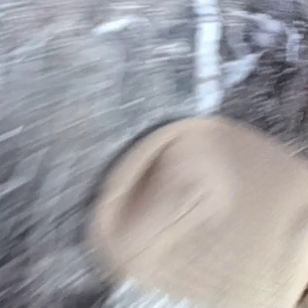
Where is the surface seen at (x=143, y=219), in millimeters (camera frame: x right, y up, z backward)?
(-4, -24, -125)

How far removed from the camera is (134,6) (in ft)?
0.411

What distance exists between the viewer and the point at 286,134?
0.483ft

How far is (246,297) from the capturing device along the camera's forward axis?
13.5 centimetres

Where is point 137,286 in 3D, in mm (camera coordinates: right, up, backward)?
(-6, -50, -124)

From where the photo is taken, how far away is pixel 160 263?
0.415 feet

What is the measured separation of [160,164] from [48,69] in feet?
0.173

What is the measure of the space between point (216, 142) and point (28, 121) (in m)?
0.072

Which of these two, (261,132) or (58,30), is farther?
(261,132)

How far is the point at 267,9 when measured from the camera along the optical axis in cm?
14.6

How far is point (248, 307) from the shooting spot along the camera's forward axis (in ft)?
0.446

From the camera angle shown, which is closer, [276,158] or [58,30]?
[58,30]

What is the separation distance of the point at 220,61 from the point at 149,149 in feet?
0.156

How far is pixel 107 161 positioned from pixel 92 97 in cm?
2.3

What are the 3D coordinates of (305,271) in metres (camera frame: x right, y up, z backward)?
(0.070, -0.053, -0.142)

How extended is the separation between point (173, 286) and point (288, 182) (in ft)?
0.214

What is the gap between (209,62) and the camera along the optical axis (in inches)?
5.31

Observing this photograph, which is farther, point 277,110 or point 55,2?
point 277,110

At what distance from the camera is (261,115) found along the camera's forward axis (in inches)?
5.61

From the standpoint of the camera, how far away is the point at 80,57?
11.8 centimetres
